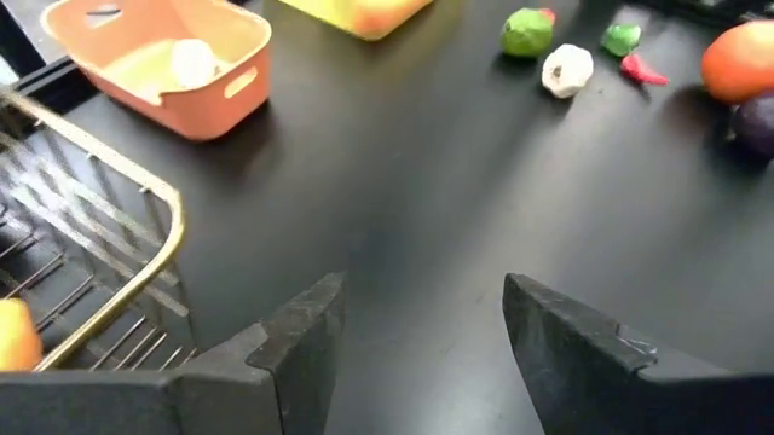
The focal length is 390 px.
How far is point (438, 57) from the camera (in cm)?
40.4
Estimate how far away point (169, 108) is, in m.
0.271
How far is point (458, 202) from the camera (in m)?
0.301
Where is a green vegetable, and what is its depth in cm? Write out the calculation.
Position in the image: (527, 29)
Opposite edges: (502, 32), (552, 32)
Apparent span = 552 − 502 = 50 px
Physical span ≈ 4.9 cm
Depth = focal length × physical span ÷ apparent span = 390 × 4.9 ÷ 50 = 38.2 cm
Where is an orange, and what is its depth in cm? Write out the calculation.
Position in the image: (738, 62)
Opposite edges: (737, 25), (737, 103)
Apparent span = 103 − 25 = 78 px
Physical span ≈ 7.2 cm
Depth = focal length × physical span ÷ apparent span = 390 × 7.2 ÷ 78 = 36.0 cm
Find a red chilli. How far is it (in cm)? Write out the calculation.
Position in the image: (635, 68)
Opposite edges: (623, 58), (659, 85)
Apparent span = √((659 − 623)² + (85 − 58)²) = 45 px
Physical span ≈ 4.6 cm
Depth = focal length × physical span ÷ apparent span = 390 × 4.6 ÷ 45 = 39.9 cm
